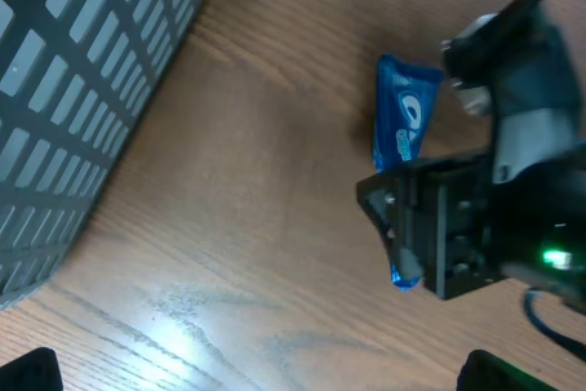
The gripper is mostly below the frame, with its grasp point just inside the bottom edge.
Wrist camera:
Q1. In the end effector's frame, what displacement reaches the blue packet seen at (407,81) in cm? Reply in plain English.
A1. 11.9 centimetres to the right, 2.9 centimetres up and 27.5 centimetres forward to reach the blue packet seen at (407,81).

